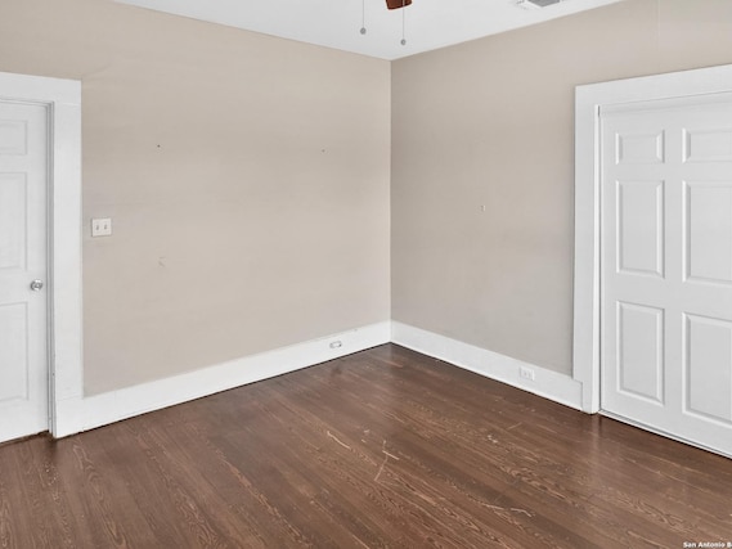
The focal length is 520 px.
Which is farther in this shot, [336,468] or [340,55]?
[340,55]

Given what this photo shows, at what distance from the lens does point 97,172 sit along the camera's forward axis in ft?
11.2

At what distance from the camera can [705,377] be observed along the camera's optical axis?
3027 mm

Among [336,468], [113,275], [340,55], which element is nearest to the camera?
[336,468]

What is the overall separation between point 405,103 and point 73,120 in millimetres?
2774

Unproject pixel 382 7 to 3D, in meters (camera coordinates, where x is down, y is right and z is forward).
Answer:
(-1.76, 0.11, 3.44)

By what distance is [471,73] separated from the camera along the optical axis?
4.24 meters

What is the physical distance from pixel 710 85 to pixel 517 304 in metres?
1.89

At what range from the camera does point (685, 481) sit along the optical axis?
2709 millimetres

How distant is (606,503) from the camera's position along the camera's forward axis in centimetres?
255

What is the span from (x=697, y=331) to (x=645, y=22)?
1882mm

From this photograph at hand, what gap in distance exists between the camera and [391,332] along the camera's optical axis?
525 centimetres

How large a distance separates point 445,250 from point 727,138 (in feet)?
7.44

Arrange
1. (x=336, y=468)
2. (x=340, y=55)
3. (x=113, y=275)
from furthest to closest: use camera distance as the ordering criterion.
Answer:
(x=340, y=55) → (x=113, y=275) → (x=336, y=468)

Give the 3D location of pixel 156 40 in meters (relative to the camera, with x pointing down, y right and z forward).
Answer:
(-1.58, -1.41, 3.58)

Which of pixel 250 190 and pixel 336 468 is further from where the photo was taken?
pixel 250 190

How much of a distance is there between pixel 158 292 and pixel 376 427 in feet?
5.84

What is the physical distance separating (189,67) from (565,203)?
2.82 meters

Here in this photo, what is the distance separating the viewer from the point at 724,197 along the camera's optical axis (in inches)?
113

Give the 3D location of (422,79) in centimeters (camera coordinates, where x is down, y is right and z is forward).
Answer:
(-176, 51, 469)

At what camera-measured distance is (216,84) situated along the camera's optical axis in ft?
12.7

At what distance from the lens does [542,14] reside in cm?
351
